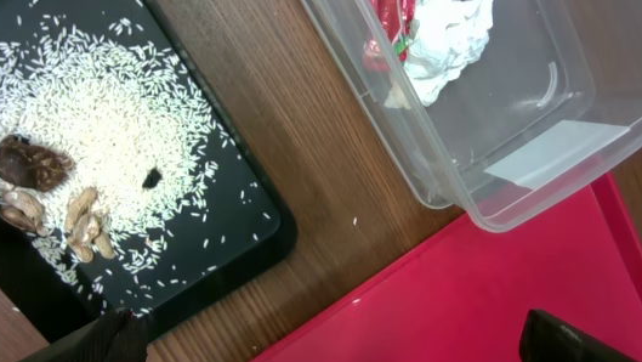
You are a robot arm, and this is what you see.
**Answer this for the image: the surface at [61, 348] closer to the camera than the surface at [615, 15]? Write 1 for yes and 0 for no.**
1

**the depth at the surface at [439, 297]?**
35.5cm

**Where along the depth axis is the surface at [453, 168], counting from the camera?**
23.2cm

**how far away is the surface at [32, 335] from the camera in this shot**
29.9cm

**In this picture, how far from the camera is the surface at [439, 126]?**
32.8cm

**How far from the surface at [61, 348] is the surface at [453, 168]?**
20.7cm

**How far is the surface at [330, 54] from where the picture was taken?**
30.8cm

